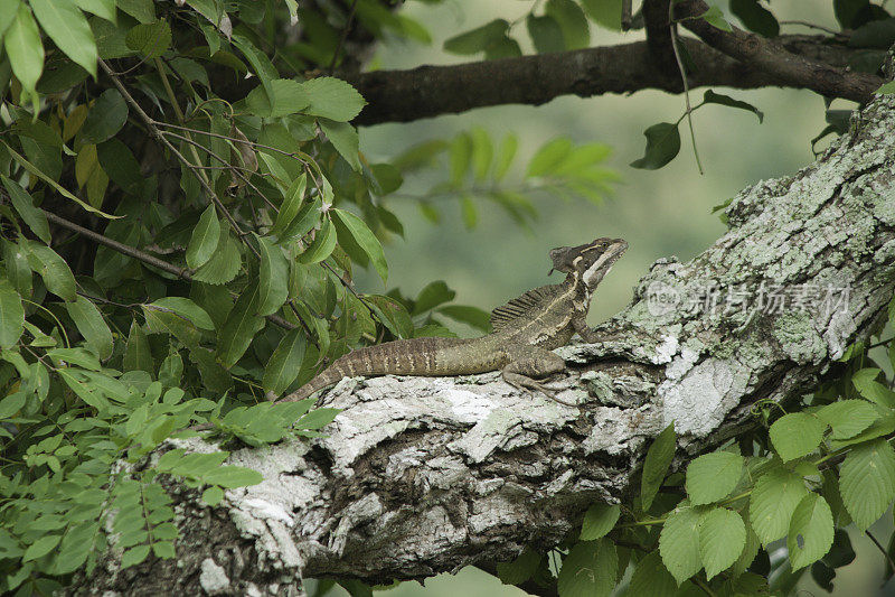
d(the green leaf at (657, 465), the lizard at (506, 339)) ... 20.2 cm
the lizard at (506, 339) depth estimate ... 95.9 cm
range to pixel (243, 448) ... 71.9 cm
